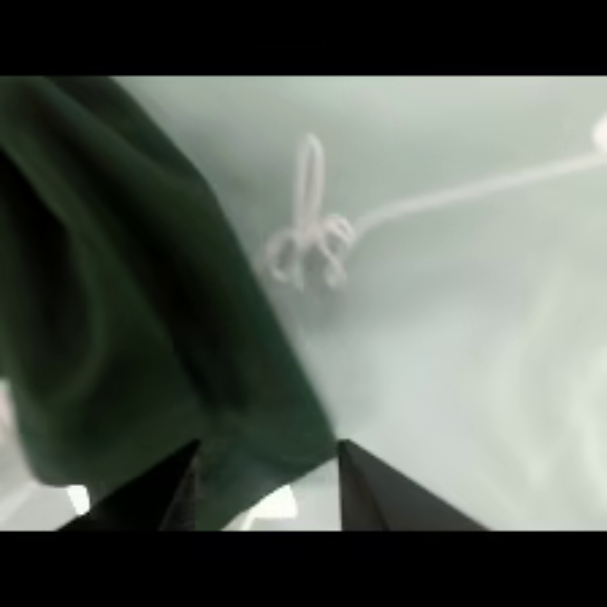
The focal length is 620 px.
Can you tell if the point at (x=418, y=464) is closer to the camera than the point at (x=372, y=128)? No
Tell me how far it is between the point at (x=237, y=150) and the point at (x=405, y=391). 9.7 cm
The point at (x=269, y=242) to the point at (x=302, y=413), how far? 6.2 cm
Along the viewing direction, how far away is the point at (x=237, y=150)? 20.0 cm
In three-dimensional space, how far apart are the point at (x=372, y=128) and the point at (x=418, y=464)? 11.3 cm
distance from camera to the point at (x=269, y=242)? 20.7 cm
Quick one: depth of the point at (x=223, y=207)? 20.8 cm
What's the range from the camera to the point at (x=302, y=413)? 22.1 cm
